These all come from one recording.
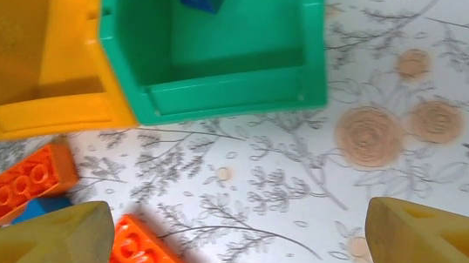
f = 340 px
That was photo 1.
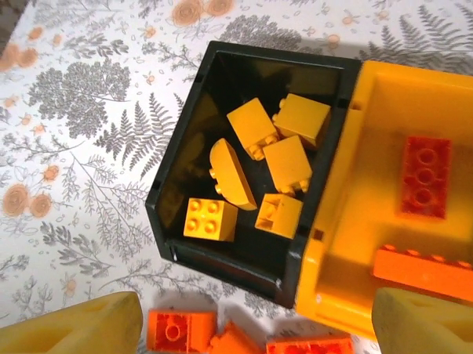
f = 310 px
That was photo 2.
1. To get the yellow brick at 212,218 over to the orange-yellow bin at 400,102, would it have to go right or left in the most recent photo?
right
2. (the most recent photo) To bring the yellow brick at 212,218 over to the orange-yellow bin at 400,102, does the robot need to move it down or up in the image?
up
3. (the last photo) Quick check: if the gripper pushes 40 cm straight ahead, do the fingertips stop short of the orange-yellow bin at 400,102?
no
